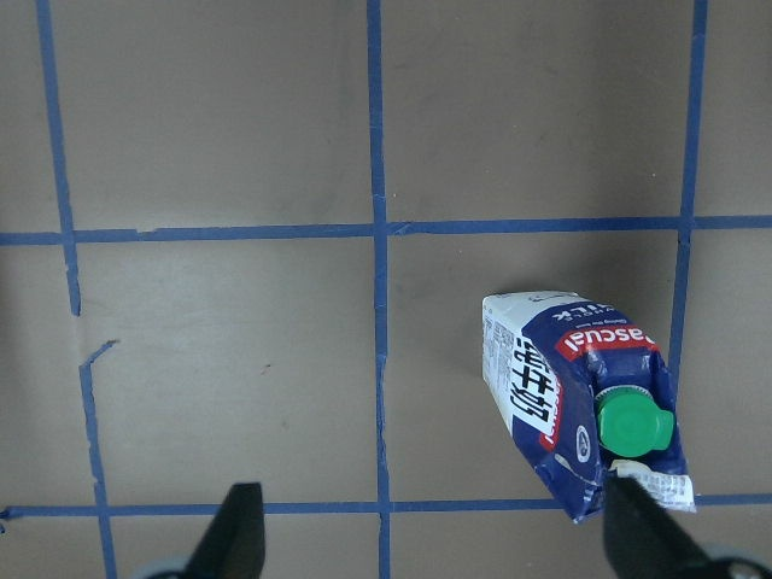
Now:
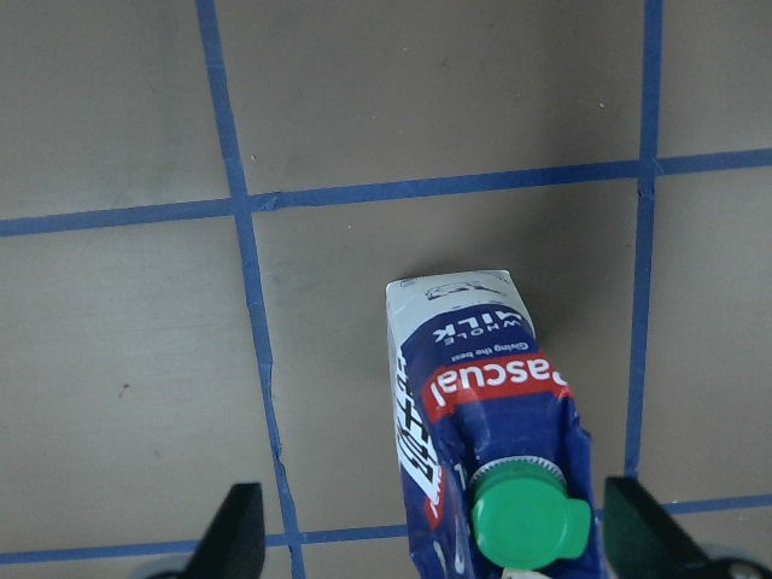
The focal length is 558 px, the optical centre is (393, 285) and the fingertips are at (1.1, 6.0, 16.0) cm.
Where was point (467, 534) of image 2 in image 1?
[595, 431]
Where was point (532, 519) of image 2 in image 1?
[637, 421]
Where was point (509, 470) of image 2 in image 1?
[621, 392]
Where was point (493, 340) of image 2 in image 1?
[602, 317]
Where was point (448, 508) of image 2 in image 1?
[563, 433]
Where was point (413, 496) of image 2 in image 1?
[526, 437]
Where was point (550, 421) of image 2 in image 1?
[646, 365]
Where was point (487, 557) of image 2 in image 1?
[607, 447]
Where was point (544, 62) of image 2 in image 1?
[614, 141]
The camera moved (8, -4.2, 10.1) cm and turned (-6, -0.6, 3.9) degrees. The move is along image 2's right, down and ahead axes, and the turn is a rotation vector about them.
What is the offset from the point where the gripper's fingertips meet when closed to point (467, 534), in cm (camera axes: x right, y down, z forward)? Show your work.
Same point in image 1: (595, 431)
Lens distortion: small
With the camera's turn undone = (595, 431) rotated by (6, 0.6, -3.9) degrees = (605, 357)
Shift in y = 357 - 534 = -177 px
Pixels from centre = 357 - 285 = 72 px
Depth = (focal length * move down - pixels from centre * move ahead) / shift = (558 * (-4.2) - 72 * 10.1) / (-177) = (-2343.6 - 727.2) / (-177) = -3070.8 / (-177) = 17.3 cm
Right of the camera = (x - centre x) * depth / focal length = (467 - 393) * 17.3 / 558 = 2.3 cm
Down from the camera = (y - centre y) * depth / focal length = (534 - 285) * 17.3 / 558 = 7.7 cm
Offset = (right, down, depth) - fingertips = (2.3, 7.7, 17.3) - (1.1, 6.0, 16.0) = (1.2, 1.7, 1.3) cm
Between the fingers? no
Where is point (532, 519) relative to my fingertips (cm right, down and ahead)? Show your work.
Same point in image 1: (637, 421)
Lens distortion: small
With the camera's turn undone = (637, 421) rotated by (6, 0.6, -3.9) degrees = (646, 344)
Shift in y = 344 - 519 = -175 px
Pixels from centre = 344 - 285 = 59 px
Depth = (focal length * move down - pixels from centre * move ahead) / shift = (558 * (-4.2) - 59 * 10.1) / (-175) = (-2343.6 - 595.9) / (-175) = -2939.5 / (-175) = 16.8 cm
Right of the camera = (x - centre x) * depth / focal length = (532 - 393) * 16.8 / 558 = 4.2 cm
Down from the camera = (y - centre y) * depth / focal length = (519 - 285) * 16.8 / 558 = 7.0 cm
Offset = (right, down, depth) - fingertips = (4.2, 7.0, 16.8) - (1.1, 6.0, 16.0) = (3.1, 1.0, 0.8) cm
Between the fingers? maybe
